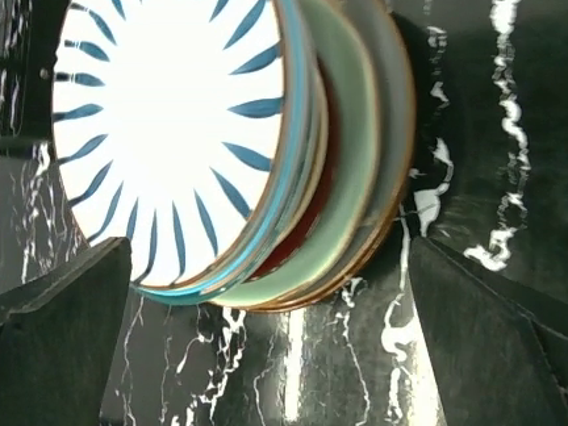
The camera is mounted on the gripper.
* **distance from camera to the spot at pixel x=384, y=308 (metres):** 0.297
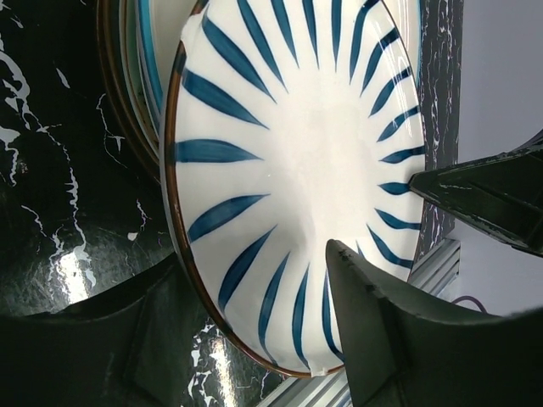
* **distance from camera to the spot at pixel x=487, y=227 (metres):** 0.217
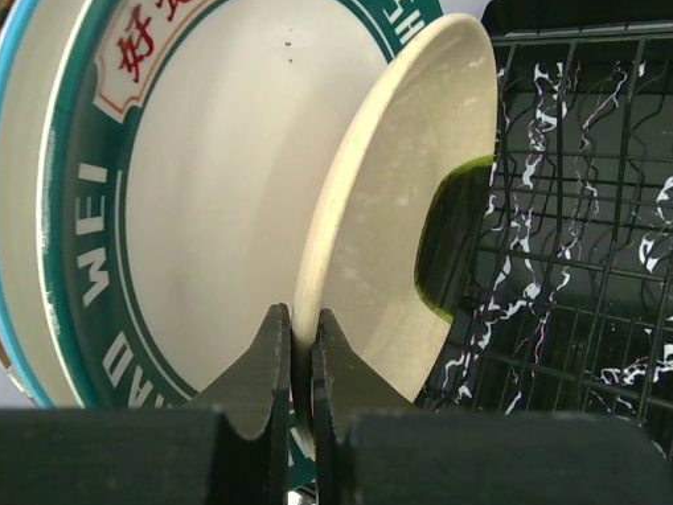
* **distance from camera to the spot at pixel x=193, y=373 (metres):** 0.157
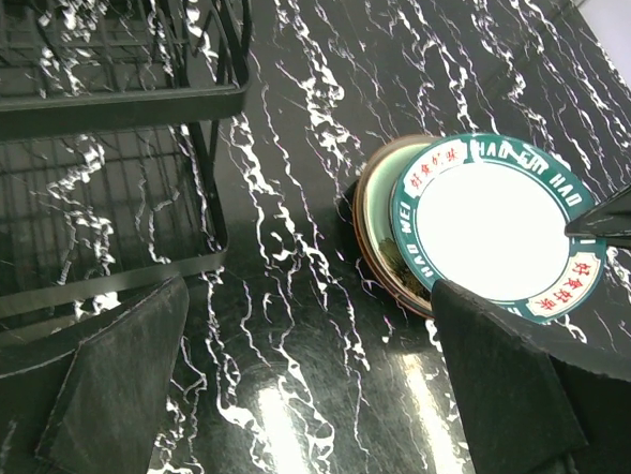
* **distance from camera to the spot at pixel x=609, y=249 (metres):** 0.561
